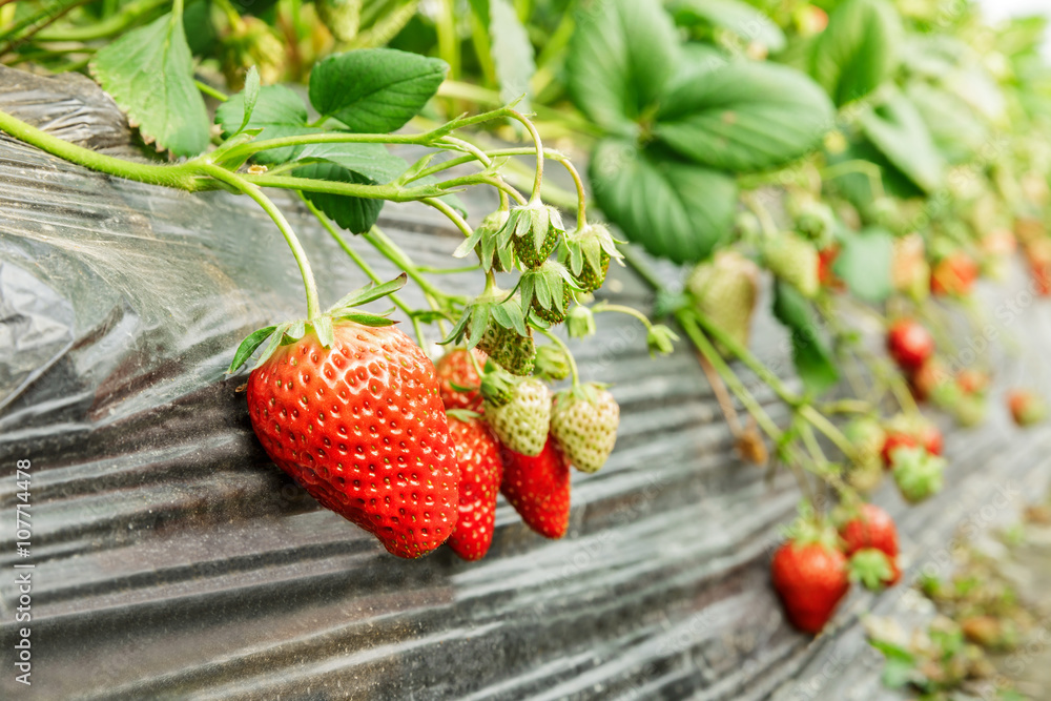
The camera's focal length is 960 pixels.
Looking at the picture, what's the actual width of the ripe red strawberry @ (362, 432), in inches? The ripe red strawberry @ (362, 432) has a width of 1.4 inches.
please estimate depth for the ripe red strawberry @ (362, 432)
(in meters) The z-distance from the camera to the ripe red strawberry @ (362, 432) is 0.190 meters.
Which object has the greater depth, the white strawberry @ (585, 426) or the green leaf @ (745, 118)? Of the white strawberry @ (585, 426) and the green leaf @ (745, 118), the one sitting further away is the green leaf.
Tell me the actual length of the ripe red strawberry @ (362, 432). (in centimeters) Judging from the image, the ripe red strawberry @ (362, 432) is about 5.0 centimeters long.
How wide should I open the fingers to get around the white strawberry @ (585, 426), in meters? The true width of the white strawberry @ (585, 426) is 0.016 meters.
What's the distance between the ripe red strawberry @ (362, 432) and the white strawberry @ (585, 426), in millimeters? The straight-line distance between the ripe red strawberry @ (362, 432) and the white strawberry @ (585, 426) is 61 millimeters.
